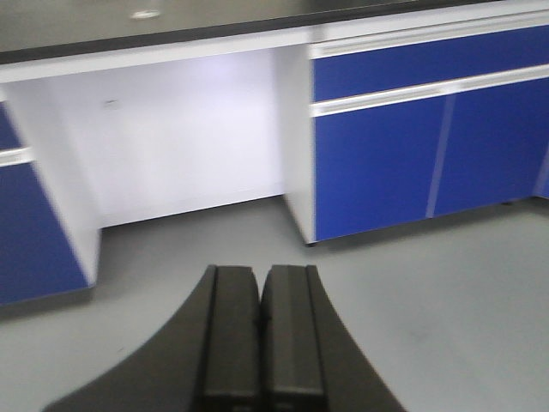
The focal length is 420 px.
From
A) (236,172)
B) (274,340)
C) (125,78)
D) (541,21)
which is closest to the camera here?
(274,340)

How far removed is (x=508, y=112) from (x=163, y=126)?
96.5 cm

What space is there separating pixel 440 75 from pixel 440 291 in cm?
61.7

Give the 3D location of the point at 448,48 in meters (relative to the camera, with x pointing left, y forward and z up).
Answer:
(-0.420, 0.976, 0.316)

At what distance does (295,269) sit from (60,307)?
1.38 metres

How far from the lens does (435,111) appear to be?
1066 mm

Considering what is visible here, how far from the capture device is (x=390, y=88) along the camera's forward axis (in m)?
1.00

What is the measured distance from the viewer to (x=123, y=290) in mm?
1329

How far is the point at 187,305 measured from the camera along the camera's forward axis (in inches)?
3.75

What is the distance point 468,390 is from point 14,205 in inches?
45.17

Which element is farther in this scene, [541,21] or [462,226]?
[462,226]

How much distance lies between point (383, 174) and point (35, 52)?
2.891 ft

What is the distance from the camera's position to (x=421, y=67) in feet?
3.23

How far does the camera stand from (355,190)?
1.19m

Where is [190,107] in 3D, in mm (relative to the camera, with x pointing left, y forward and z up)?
(222, 1285, 239)

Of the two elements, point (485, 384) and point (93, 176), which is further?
point (93, 176)

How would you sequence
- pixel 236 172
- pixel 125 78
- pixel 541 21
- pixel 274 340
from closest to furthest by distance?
pixel 274 340, pixel 541 21, pixel 125 78, pixel 236 172

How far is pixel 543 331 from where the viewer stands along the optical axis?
1079 millimetres

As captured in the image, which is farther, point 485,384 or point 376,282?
point 376,282

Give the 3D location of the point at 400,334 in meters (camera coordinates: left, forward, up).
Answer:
(-0.362, 1.136, -0.394)

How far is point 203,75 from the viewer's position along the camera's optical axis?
1240 mm

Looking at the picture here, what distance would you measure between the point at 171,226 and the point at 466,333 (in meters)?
0.99

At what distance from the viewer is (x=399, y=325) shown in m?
1.16
